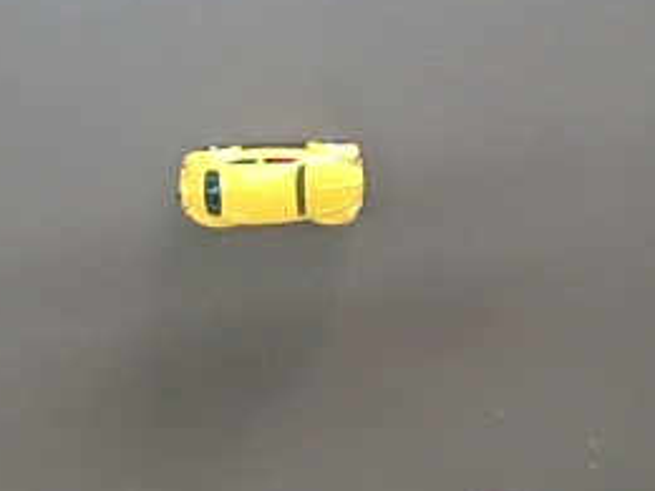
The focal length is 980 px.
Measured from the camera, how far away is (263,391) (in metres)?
0.610

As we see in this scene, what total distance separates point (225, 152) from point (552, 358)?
23.9 centimetres

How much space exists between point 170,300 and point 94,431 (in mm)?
97

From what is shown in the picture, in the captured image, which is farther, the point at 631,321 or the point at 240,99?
the point at 631,321

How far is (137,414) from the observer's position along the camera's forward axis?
1.990 feet

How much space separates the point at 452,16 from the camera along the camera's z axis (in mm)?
561

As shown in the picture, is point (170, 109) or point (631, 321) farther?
point (631, 321)

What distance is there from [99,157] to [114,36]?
0.072m

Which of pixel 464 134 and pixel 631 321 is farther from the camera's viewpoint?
pixel 631 321

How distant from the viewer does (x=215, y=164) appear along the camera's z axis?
54.7 centimetres

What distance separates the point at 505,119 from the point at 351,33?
104 millimetres

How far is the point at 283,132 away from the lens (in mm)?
570

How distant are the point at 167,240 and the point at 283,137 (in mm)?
93

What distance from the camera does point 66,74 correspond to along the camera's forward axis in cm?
55.1

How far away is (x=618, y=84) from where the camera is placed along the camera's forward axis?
580 millimetres

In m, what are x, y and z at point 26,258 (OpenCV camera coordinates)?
(-0.181, 0.007, 0.576)

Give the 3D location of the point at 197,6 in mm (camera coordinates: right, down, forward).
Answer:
(-75, -137, 548)

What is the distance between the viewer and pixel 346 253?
23.31 inches

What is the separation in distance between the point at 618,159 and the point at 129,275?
299 mm

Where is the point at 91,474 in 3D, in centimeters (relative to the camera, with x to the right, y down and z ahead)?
(-14.8, 14.2, 61.4)

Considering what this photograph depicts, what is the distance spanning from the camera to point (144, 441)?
611 mm
